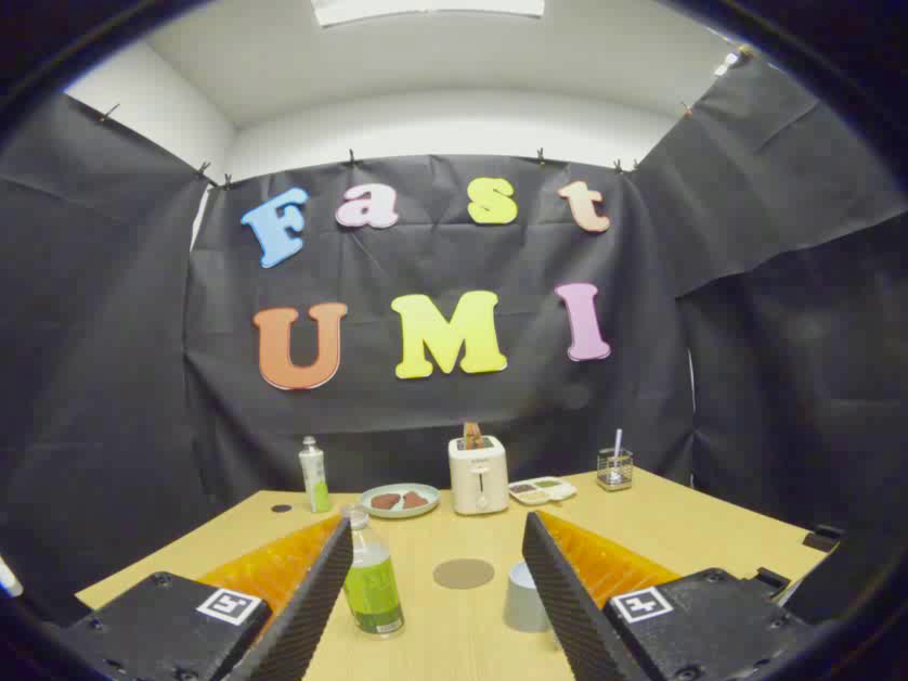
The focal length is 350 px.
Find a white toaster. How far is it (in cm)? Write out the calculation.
Location: (478, 474)
Opposite edges: (451, 477), (506, 473)
Size in the image = sqrt((506 - 451)^2 + (477 - 473)^2) = 55 px
True size: about 12.1 cm
Depth = focal length * true size / size in the image = 350 * 12.1 / 55 = 77.0 cm
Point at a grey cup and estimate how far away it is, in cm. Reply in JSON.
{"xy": [529, 599], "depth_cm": 29.1}
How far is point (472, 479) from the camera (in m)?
0.728
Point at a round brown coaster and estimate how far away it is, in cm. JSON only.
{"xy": [463, 574], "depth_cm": 46.2}
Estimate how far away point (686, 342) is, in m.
1.071
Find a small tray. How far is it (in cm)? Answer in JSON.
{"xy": [542, 489], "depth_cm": 80.6}
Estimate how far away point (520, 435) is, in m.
1.045
